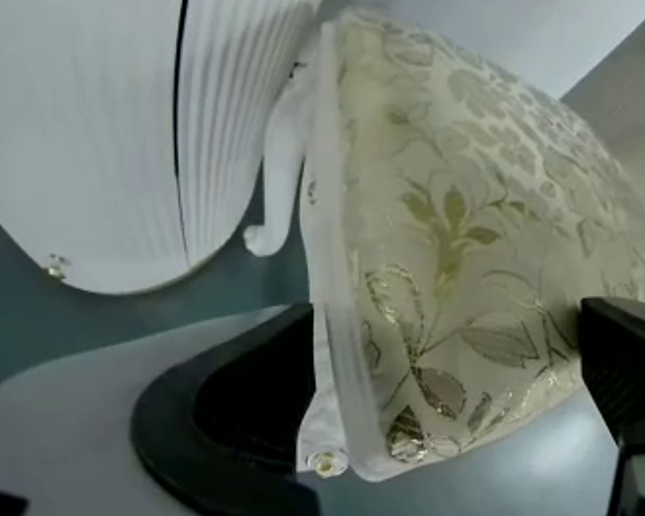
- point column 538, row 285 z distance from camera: 0.09 m.
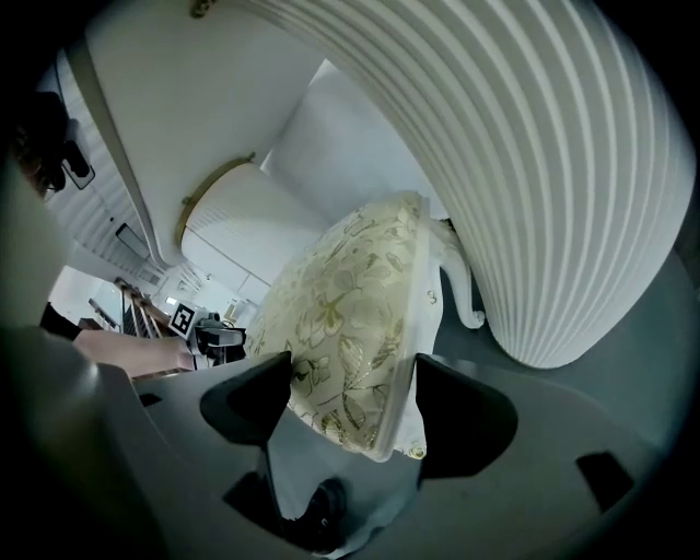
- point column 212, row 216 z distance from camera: 0.35 m.
